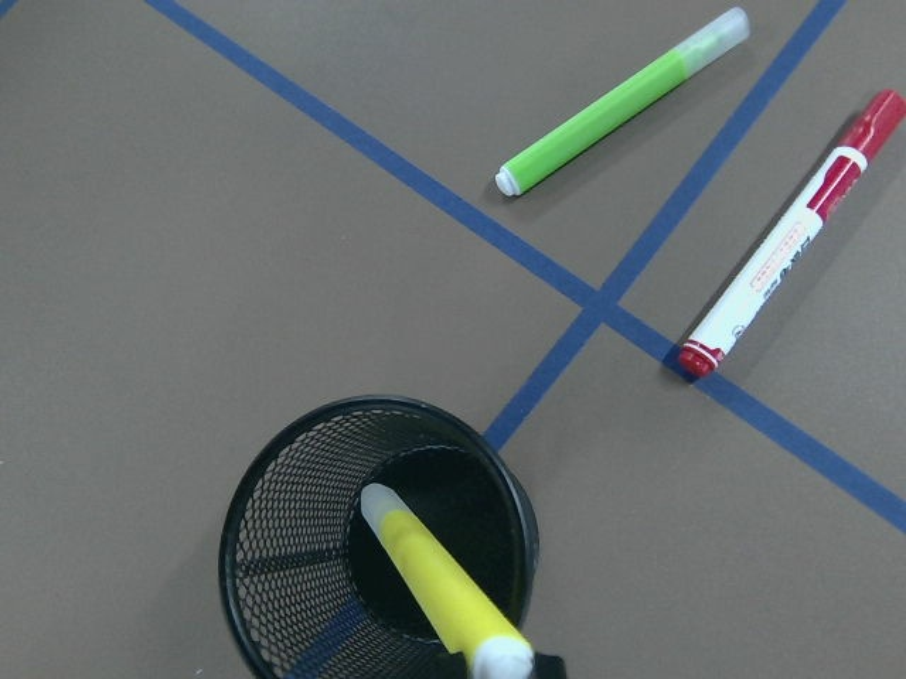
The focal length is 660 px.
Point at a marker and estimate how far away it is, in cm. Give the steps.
Position in the image: (731, 314)
Opposite edges: (779, 221), (808, 243)
Size in pixels = √((808 - 779)² + (243 - 221)²) = 36 px
Actual size ≈ 1.4 cm
Depth = focal length · actual size / size in pixels = 660 · 1.4 / 36 = 25.7 cm
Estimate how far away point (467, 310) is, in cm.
29.6
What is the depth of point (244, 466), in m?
0.30
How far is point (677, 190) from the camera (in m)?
0.29
